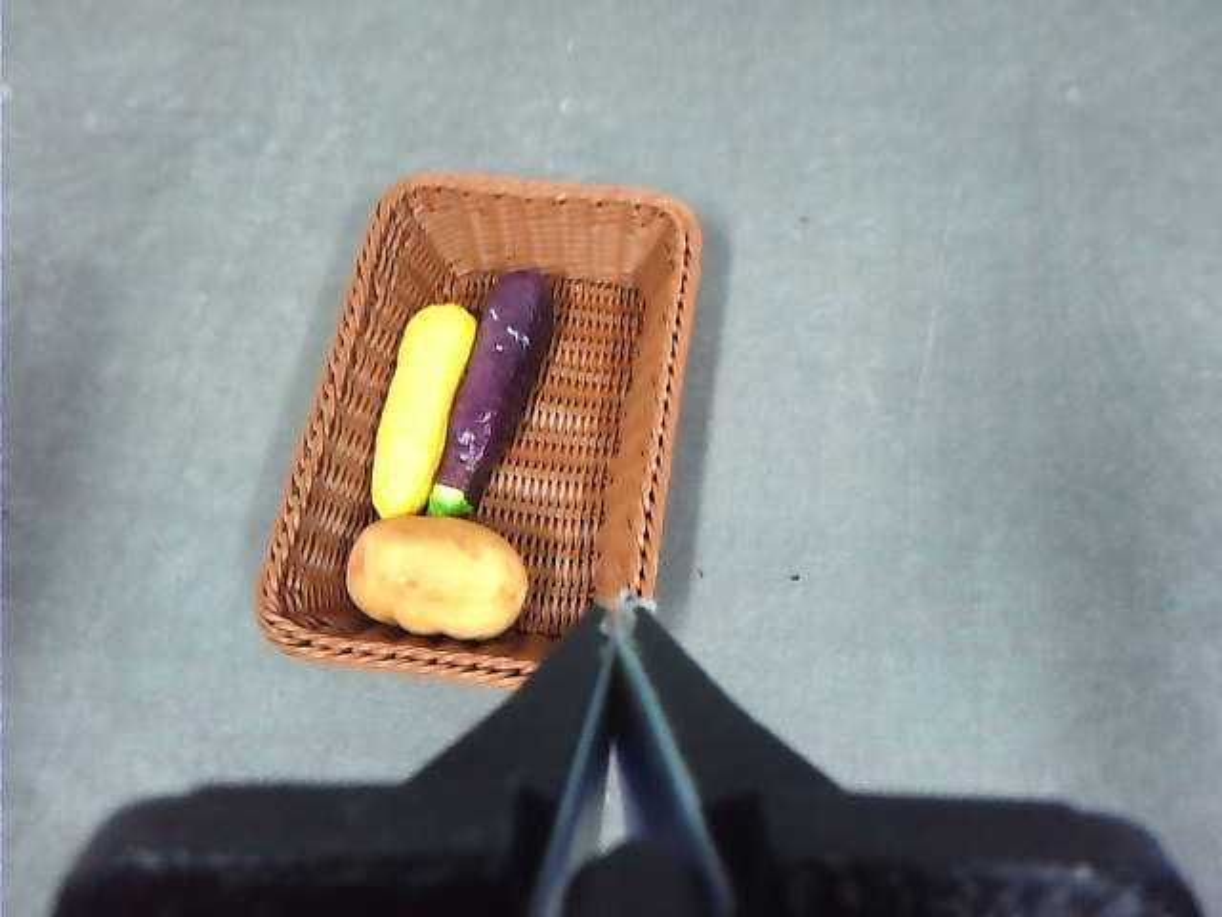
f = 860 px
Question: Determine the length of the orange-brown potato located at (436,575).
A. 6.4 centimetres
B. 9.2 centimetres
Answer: B

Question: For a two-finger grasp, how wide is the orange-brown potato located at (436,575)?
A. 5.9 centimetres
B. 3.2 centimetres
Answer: A

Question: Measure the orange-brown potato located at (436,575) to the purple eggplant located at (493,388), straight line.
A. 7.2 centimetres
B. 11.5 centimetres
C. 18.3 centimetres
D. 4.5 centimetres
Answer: B

